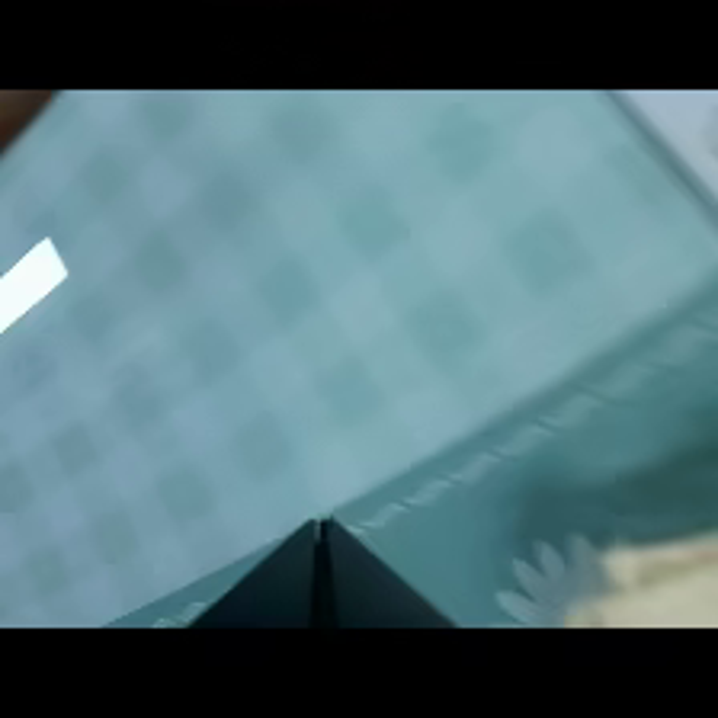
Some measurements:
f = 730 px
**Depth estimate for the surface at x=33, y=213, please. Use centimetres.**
61.3 cm

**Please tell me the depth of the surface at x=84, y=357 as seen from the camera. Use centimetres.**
59.2 cm

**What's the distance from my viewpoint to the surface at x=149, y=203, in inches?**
22.2 in

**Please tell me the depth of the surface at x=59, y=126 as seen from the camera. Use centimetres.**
60.2 cm

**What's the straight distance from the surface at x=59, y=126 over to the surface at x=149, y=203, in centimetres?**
11.5 cm

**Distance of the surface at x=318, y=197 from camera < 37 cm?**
no

